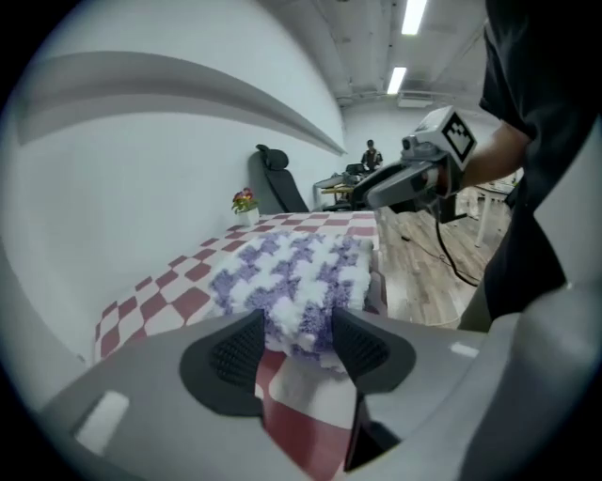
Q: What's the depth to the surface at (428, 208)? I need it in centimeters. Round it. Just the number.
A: 18
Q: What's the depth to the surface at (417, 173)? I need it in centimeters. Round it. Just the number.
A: 13
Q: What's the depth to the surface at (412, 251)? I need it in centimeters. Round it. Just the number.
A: 148
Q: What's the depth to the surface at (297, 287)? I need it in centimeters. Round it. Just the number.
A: 13
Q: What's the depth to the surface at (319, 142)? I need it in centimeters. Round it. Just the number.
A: 191
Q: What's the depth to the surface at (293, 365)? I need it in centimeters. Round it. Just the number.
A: 12
